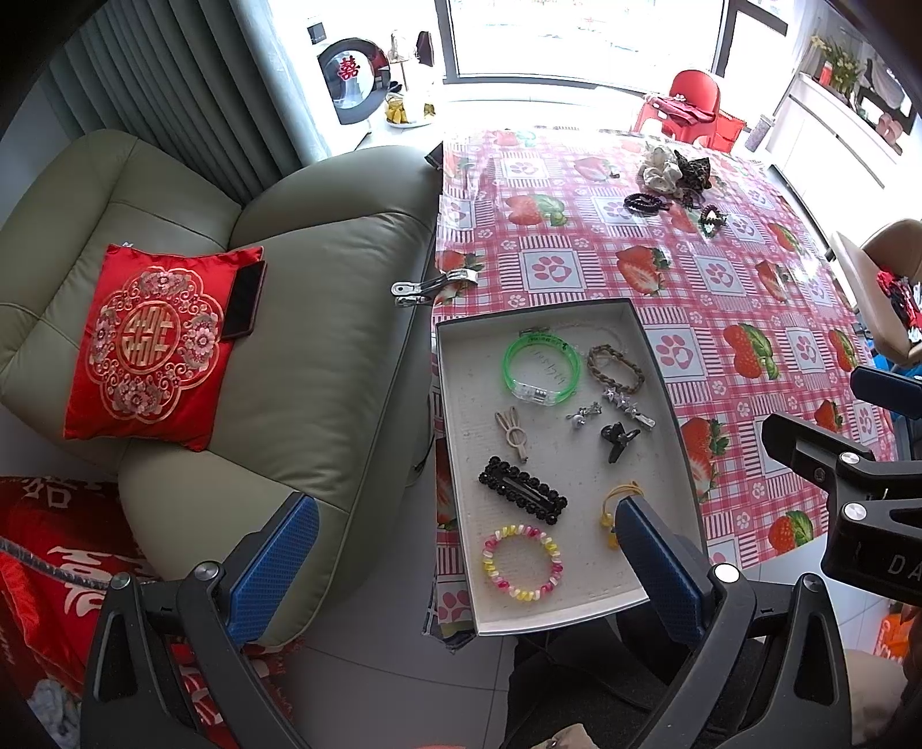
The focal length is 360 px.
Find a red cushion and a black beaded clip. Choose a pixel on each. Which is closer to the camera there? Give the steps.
Red cushion: at (158, 367), depth ≈ 44.2 cm
Black beaded clip: at (510, 482), depth ≈ 30.3 cm
Comparison: 30.3 < 44.2
Closer to the camera: black beaded clip
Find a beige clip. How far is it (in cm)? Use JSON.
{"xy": [507, 419], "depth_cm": 33.0}
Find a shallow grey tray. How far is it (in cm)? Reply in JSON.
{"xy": [568, 458], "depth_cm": 31.1}
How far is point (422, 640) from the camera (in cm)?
72.5
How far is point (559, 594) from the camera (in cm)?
26.5
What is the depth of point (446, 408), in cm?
31.7
